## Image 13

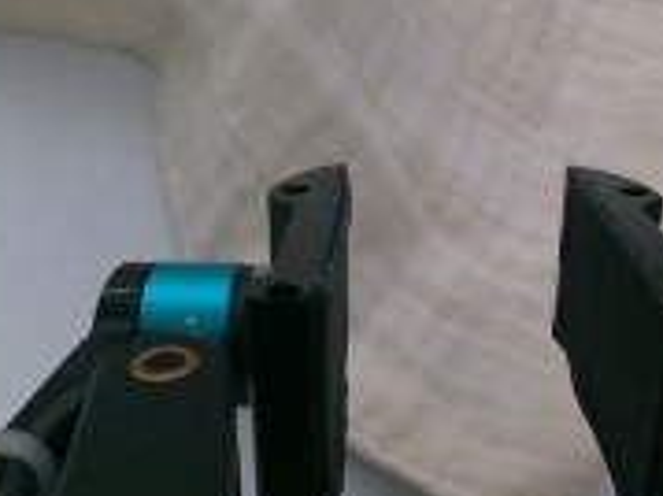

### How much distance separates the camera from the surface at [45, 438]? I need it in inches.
2.8 inches

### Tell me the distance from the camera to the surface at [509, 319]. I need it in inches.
6.3 inches

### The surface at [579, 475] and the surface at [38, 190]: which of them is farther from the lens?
the surface at [38, 190]

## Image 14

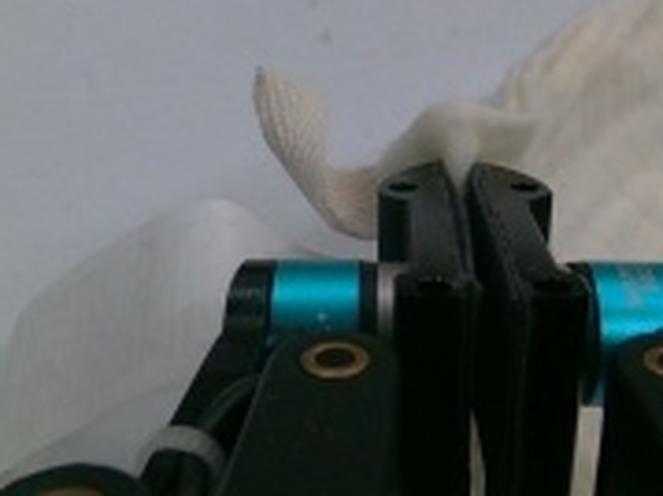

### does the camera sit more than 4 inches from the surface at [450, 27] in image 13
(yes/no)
yes

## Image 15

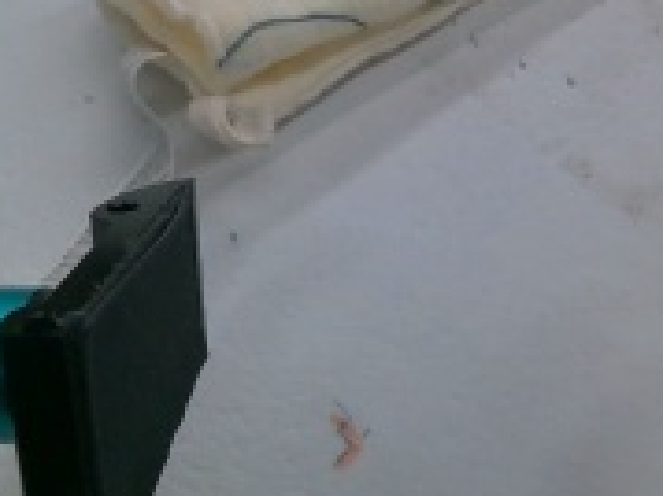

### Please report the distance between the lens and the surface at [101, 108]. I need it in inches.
8.3 inches

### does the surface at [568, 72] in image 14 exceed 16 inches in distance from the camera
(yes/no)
no

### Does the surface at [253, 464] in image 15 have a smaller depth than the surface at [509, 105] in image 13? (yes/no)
yes

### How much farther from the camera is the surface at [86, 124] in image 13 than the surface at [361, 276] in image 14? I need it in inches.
4.1 inches

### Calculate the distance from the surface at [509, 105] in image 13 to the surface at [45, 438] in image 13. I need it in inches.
5.8 inches

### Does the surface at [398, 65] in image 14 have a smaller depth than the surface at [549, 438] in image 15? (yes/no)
no

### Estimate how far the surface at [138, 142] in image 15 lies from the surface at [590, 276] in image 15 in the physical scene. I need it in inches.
4.5 inches

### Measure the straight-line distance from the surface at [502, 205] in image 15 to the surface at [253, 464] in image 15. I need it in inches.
3.3 inches

